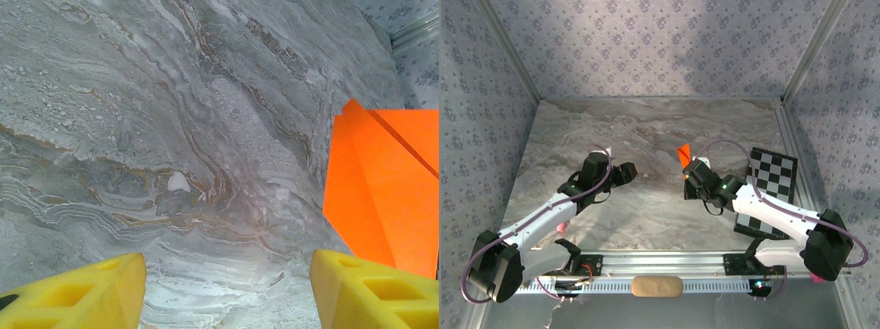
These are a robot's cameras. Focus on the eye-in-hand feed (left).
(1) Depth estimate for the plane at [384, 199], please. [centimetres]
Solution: 22.9
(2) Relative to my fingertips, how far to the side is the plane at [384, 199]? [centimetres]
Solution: right: 13.6
